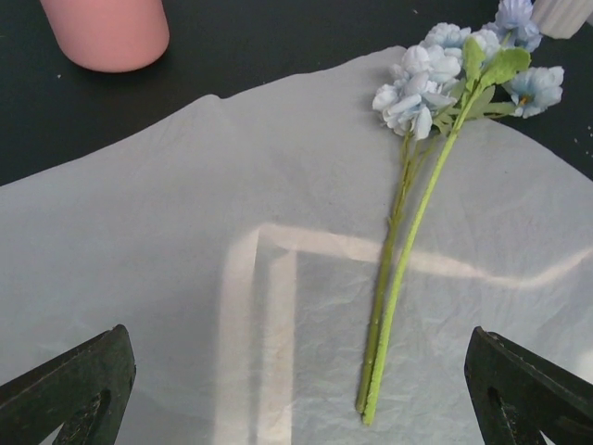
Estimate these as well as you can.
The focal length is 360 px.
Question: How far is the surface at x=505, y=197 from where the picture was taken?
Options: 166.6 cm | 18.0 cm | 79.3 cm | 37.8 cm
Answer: 37.8 cm

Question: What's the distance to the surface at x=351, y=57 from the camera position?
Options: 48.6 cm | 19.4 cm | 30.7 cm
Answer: 48.6 cm

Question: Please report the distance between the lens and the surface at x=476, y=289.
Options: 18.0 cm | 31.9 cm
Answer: 31.9 cm

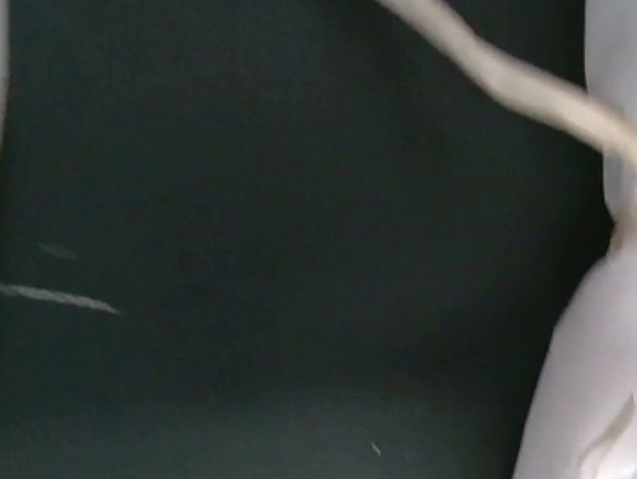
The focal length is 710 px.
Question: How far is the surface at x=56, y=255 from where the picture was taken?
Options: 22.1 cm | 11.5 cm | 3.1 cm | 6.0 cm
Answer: 22.1 cm

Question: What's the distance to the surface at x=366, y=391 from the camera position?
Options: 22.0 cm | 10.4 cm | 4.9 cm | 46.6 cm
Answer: 22.0 cm

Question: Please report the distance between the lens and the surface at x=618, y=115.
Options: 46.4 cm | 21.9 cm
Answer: 21.9 cm

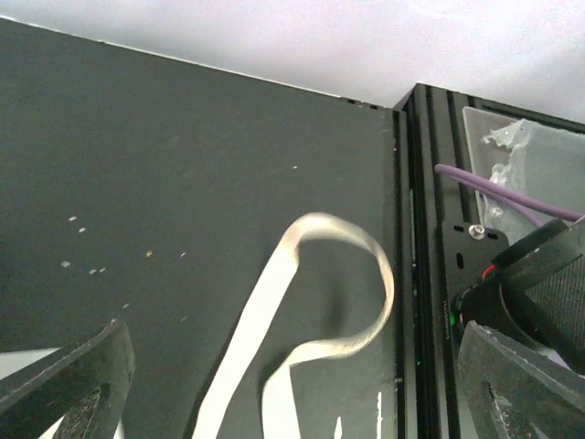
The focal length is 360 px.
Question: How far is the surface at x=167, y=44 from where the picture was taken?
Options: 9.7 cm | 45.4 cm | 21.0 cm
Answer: 45.4 cm

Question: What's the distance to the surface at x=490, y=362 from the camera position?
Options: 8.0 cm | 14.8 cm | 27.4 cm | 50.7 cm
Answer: 8.0 cm

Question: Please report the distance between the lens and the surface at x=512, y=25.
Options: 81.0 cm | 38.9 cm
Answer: 38.9 cm

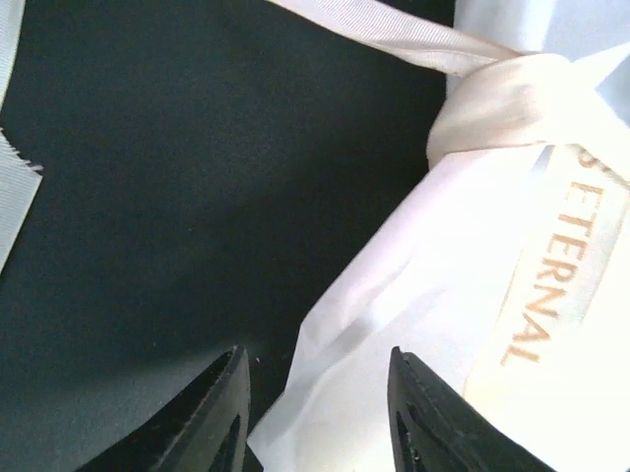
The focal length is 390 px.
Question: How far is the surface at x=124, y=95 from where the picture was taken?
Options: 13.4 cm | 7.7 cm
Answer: 13.4 cm

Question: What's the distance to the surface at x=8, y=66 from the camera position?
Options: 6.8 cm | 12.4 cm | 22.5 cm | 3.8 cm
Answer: 12.4 cm

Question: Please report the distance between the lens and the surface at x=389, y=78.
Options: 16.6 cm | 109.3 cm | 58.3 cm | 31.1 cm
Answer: 16.6 cm

